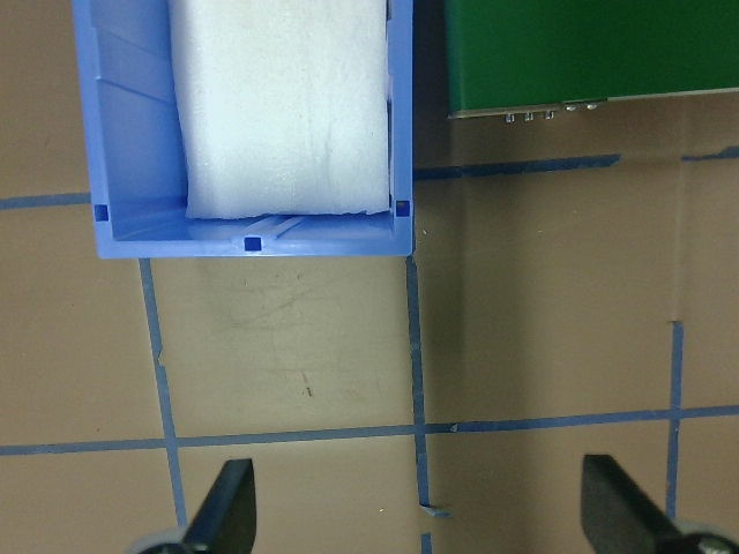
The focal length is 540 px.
**Question:** Need depth of the spot at (464, 266) from the camera.
**Answer:** 48.2 cm.

**Question:** Need depth of the spot at (524, 521) from the camera.
**Answer:** 52.9 cm.

**Question:** Need depth of the spot at (261, 486) from the camera.
**Answer:** 52.7 cm.

**Question:** Need depth of the spot at (666, 278) from the camera.
**Answer:** 48.1 cm.

**Question:** Need depth of the spot at (350, 471) from the camera.
**Answer:** 52.2 cm.

